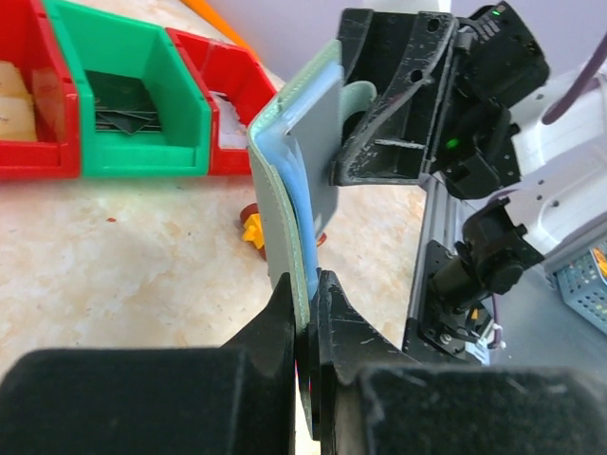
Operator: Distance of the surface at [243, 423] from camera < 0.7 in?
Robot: no
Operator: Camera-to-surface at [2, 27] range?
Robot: 15.1 in
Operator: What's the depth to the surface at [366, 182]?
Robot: 9.0 in
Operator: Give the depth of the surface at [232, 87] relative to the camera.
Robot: 22.4 in
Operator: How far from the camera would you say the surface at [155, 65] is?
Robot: 18.5 in
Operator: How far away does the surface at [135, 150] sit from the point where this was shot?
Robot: 14.7 in
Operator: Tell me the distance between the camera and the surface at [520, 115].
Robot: 13.7 in
